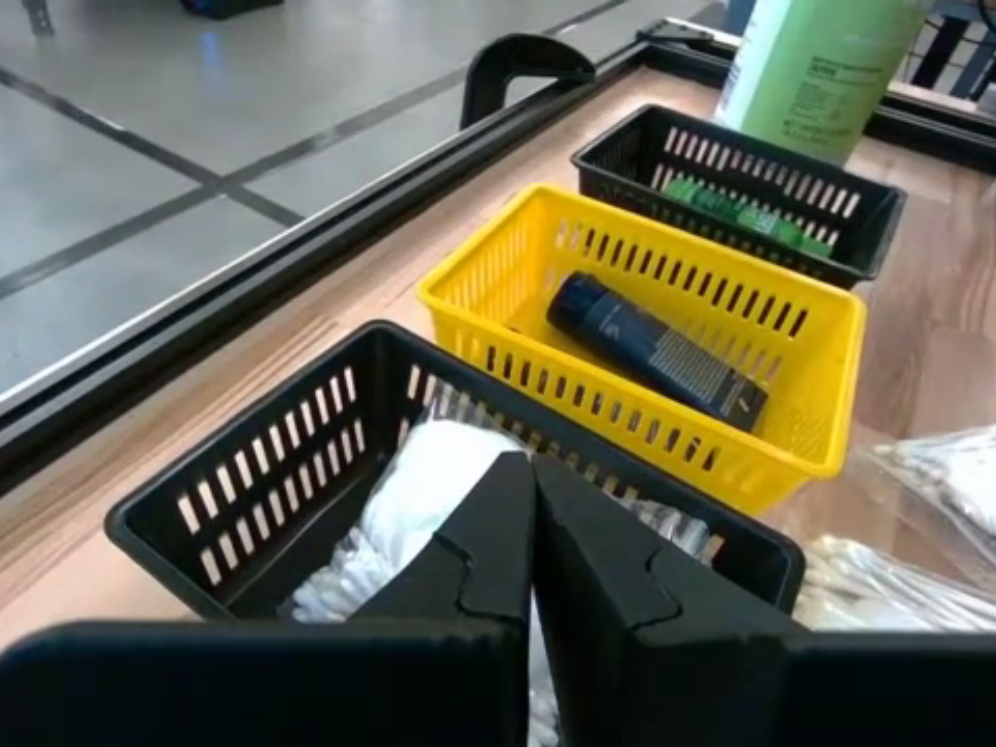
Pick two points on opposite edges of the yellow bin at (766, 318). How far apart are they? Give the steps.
Real size ≈ 15.3 cm
Edge pixels: (437, 269), (849, 422)
Size in pixels = √((849 − 437)² + (422 − 269)²) = 439 px
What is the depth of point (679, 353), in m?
0.296
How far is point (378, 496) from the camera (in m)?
0.208
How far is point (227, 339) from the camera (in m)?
0.299
